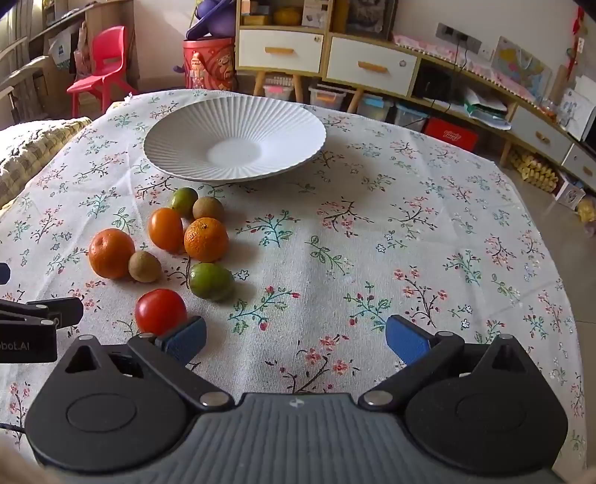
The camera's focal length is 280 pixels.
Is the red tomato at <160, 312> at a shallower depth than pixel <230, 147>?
Yes
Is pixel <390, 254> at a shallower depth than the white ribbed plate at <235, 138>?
Yes
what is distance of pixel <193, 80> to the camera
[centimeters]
105.1cm
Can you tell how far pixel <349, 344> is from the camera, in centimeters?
18.4cm
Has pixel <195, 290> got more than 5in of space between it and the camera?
Yes
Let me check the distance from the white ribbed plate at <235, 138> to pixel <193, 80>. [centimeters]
105.5cm
